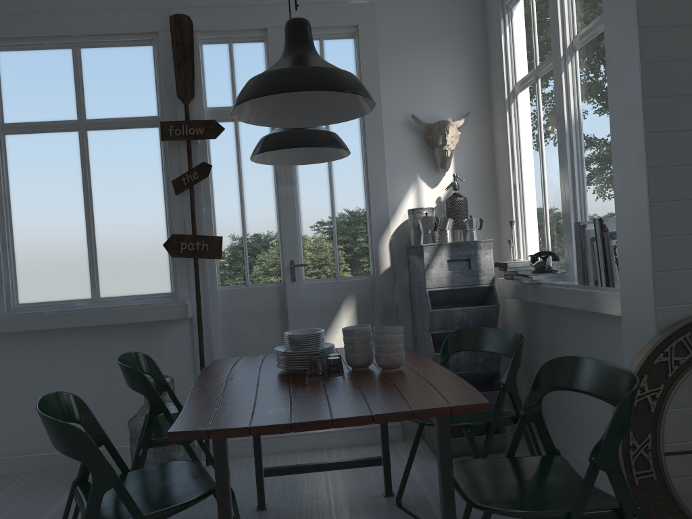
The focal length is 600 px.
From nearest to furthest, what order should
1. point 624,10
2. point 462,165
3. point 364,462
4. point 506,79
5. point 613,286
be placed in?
point 624,10 → point 613,286 → point 364,462 → point 506,79 → point 462,165

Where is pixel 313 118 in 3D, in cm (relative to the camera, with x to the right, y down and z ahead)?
(-16, -76, 300)

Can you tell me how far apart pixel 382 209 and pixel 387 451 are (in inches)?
77.5

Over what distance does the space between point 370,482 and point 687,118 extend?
108 inches

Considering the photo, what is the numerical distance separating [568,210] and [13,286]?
4.07m

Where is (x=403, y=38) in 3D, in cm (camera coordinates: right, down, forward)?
(46, -187, 481)

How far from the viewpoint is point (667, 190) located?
2.55 metres

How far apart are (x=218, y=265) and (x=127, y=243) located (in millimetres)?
726

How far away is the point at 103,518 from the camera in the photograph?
2211 mm

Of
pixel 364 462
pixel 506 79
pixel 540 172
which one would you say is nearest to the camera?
pixel 364 462

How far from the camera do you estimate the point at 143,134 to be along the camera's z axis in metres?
4.70

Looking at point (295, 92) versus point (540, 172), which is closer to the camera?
point (295, 92)

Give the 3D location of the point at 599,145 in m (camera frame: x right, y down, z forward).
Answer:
(1.43, -0.70, 3.37)

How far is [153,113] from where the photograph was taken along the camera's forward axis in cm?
471

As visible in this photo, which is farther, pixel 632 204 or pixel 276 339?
pixel 276 339

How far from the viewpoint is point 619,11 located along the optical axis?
105 inches

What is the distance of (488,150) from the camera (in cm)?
489

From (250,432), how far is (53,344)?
326 cm

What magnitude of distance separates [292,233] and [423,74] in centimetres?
166

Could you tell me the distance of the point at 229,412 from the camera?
7.28 ft

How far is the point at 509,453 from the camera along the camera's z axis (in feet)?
8.36

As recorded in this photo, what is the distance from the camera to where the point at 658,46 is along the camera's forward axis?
8.34ft

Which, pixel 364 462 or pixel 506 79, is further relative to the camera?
pixel 506 79
